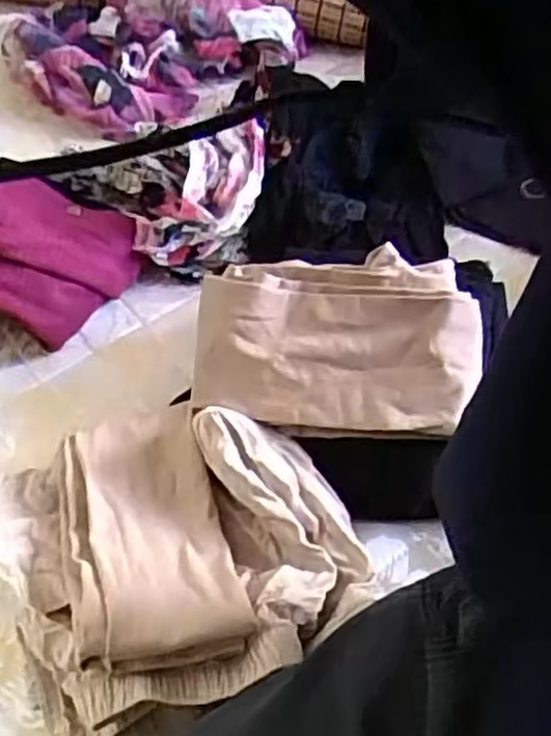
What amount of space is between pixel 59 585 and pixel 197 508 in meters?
0.112

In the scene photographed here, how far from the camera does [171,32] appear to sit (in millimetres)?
954

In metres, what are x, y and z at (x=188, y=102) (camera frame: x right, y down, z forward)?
(-0.106, -0.323, 0.979)

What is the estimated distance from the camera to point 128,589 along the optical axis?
0.504 m

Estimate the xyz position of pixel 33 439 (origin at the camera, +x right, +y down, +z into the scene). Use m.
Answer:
(-0.214, 0.064, 0.694)

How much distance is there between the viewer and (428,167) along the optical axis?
0.791 metres

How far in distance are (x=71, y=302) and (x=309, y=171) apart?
0.263m

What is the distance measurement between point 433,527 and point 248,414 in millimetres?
176

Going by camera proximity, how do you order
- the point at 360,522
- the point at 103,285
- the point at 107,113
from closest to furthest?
the point at 360,522
the point at 103,285
the point at 107,113

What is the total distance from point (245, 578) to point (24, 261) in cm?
34.7

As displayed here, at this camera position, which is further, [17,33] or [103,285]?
[17,33]

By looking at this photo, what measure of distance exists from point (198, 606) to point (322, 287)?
24.8cm

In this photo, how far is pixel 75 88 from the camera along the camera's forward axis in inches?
36.38

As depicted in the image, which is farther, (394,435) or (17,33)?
(17,33)

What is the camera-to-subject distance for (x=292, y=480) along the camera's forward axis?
0.562m

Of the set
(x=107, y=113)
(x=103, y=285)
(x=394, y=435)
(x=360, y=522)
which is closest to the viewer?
(x=394, y=435)

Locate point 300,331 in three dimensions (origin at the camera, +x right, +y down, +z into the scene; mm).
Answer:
(19, -27, 583)

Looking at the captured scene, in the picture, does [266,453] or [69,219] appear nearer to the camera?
[266,453]

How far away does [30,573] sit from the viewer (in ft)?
1.839

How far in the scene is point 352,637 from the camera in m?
0.497

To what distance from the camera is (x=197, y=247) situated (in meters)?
0.762

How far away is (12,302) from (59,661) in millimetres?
322

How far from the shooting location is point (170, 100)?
0.959m
